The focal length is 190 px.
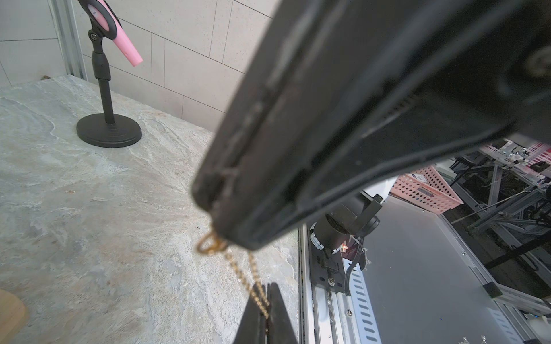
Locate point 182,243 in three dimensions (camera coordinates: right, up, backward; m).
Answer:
(-0.138, -0.096, -0.312)

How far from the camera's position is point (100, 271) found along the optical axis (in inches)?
9.79

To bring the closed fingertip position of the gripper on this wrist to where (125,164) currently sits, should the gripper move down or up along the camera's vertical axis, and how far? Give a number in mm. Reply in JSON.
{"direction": "up", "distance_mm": 80}

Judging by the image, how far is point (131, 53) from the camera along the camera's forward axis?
1.120 feet

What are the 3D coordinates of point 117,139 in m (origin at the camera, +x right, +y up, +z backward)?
(-0.315, 0.081, -0.405)

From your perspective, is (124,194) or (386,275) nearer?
(124,194)

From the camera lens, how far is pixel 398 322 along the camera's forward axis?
33.5 cm

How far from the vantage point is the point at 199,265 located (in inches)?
11.72

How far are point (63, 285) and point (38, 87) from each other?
18.75 inches

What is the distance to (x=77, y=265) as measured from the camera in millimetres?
245

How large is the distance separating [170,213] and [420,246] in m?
0.609

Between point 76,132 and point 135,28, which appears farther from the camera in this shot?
point 135,28

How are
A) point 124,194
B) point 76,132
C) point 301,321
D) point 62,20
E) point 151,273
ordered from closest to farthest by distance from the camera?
point 151,273, point 301,321, point 124,194, point 76,132, point 62,20

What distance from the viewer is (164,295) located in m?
0.255

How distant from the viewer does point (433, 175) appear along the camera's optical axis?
68.7cm

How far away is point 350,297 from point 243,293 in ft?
0.628

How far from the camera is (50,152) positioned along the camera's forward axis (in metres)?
0.335

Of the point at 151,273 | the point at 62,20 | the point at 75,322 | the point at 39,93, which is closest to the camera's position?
the point at 75,322

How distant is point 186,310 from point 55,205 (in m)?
0.240

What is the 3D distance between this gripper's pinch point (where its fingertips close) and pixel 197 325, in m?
0.213

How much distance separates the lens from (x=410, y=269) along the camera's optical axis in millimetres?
439

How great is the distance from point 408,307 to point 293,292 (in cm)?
23.4

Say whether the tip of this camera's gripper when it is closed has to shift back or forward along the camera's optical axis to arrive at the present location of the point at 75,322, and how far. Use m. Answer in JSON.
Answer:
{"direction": "forward", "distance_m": 0.114}

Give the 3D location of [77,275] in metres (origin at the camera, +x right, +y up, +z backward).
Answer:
(-0.235, -0.110, -0.238)

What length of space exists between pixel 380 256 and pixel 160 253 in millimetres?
443

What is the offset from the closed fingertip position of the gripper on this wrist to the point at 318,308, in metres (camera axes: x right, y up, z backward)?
(0.081, -0.143, -0.215)

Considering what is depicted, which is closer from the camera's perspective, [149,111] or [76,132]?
[76,132]
